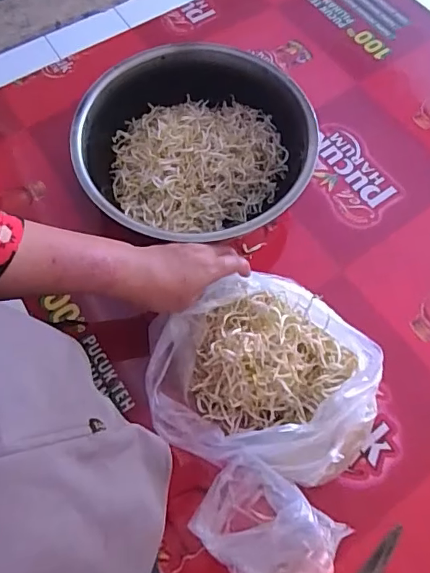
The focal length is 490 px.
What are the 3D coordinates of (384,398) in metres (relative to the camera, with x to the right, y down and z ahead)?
(0.189, 0.116, 0.599)

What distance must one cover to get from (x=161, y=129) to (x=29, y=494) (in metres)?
0.487

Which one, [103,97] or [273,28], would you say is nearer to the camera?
[103,97]

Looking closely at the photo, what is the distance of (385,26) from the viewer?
0.769 m

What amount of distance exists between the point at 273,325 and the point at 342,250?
0.535 ft

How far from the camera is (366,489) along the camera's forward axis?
569mm

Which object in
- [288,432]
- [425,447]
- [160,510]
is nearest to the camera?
[160,510]

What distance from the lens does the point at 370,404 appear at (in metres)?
0.521

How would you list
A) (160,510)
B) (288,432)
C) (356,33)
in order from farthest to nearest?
1. (356,33)
2. (288,432)
3. (160,510)

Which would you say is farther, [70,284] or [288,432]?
[288,432]

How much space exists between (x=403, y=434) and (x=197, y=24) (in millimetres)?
667

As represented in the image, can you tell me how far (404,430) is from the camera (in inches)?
23.29

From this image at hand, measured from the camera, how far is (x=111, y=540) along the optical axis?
333 millimetres

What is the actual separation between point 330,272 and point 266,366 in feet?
0.545

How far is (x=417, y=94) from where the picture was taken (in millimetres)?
728

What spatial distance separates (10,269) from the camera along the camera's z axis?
40.8 cm

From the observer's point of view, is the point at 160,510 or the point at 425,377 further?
the point at 425,377

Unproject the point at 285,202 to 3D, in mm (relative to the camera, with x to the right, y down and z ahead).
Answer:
(78, -98, 542)

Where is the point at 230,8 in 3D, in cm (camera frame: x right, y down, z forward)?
(2.8, -49.0, 78.7)

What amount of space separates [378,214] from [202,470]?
0.385m

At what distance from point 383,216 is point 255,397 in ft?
1.004

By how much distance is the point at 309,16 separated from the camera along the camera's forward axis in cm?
78.3

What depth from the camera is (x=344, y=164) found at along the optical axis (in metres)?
0.694
